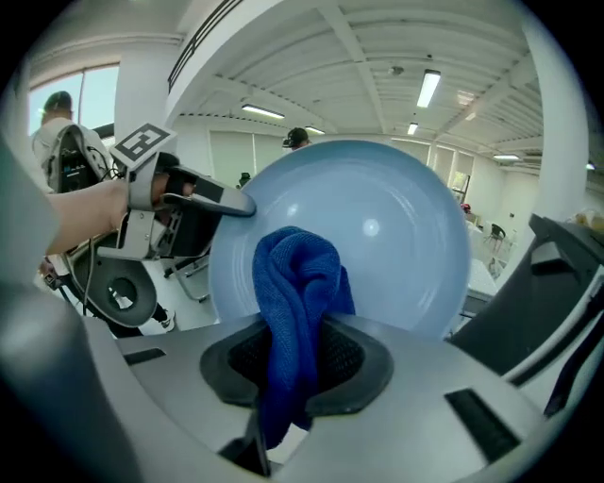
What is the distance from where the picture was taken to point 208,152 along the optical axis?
324.1cm

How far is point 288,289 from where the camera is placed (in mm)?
84

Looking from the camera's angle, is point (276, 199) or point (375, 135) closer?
point (276, 199)

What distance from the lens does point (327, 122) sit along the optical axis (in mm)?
3853

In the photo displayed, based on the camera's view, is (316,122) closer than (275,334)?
No

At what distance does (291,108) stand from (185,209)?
4.304m

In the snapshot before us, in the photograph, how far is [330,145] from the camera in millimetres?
168

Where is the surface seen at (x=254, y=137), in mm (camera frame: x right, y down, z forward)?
(-1554, -3495, 4151)

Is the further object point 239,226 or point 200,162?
point 200,162

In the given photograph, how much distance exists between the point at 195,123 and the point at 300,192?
470.6 centimetres

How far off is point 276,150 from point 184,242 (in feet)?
19.877

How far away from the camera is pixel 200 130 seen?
2802mm

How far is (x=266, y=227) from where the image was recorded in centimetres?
19.4

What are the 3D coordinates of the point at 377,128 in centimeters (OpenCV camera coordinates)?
(266.1, -381.2, 382.6)

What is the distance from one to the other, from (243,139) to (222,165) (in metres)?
1.135

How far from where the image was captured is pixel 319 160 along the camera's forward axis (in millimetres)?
182

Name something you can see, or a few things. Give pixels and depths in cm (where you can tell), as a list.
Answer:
- plate (377, 240)
- cloth (294, 310): 8.0 cm

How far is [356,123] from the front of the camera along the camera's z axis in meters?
3.649
